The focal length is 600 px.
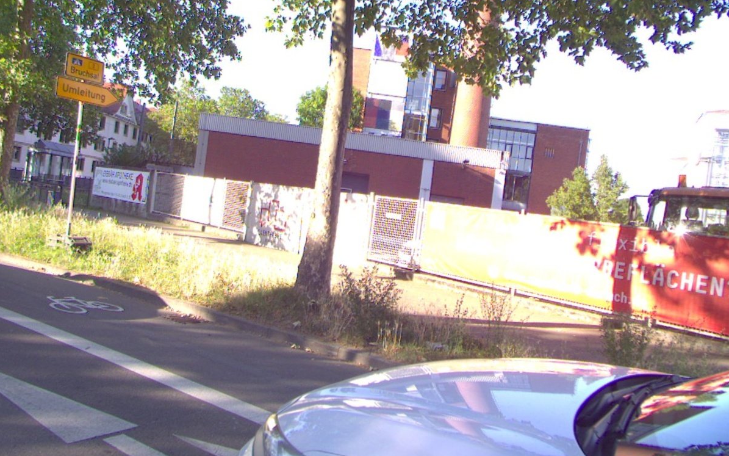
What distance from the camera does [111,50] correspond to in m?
20.9

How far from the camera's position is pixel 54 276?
29.6 ft

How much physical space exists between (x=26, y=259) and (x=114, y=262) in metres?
1.96

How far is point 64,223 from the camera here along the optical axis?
1427 centimetres

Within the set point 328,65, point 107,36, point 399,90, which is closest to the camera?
point 328,65

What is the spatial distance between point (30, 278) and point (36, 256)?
155 centimetres

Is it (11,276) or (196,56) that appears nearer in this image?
(11,276)

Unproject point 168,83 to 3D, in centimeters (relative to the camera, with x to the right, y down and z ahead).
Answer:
(-613, -436, 1848)

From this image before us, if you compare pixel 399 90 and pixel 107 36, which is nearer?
pixel 107 36

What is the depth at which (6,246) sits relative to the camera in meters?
10.4

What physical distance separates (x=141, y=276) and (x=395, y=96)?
47.1 meters

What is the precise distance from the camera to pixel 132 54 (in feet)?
66.7

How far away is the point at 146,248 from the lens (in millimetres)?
11844

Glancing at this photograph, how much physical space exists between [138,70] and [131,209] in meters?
6.13

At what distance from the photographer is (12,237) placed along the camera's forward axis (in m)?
10.8

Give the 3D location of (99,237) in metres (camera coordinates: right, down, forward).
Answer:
(-5.62, 0.20, 12.55)

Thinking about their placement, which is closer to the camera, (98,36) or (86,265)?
(86,265)

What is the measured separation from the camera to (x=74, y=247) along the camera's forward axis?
408 inches

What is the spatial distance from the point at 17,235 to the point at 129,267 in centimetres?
268

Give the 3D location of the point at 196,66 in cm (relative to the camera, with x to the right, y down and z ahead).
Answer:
(-565, -519, 1976)

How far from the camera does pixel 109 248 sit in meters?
11.7

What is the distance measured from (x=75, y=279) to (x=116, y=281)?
0.76 meters

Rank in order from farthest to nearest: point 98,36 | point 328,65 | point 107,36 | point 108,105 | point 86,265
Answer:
1. point 107,36
2. point 98,36
3. point 108,105
4. point 86,265
5. point 328,65
